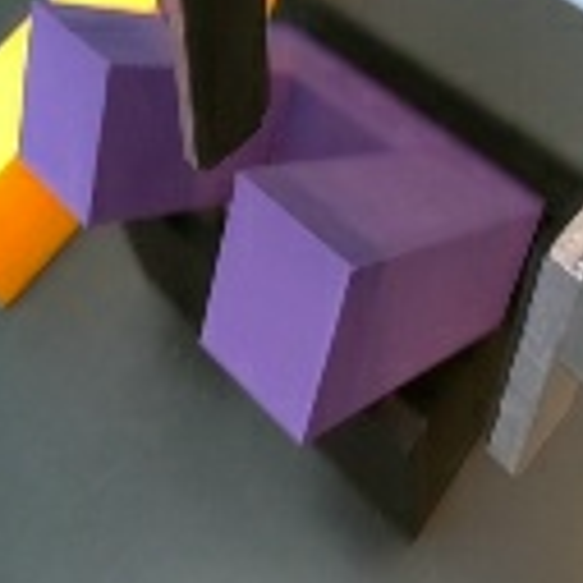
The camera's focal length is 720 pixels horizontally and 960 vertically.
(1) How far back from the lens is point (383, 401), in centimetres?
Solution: Approximately 16.7 cm
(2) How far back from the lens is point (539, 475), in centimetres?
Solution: Approximately 20.4 cm
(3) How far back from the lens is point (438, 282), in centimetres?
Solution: Approximately 16.4 cm
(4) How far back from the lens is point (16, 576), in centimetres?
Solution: Approximately 21.7 cm
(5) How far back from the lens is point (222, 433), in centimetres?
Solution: Approximately 22.7 cm
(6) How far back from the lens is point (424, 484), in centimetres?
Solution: Approximately 18.5 cm
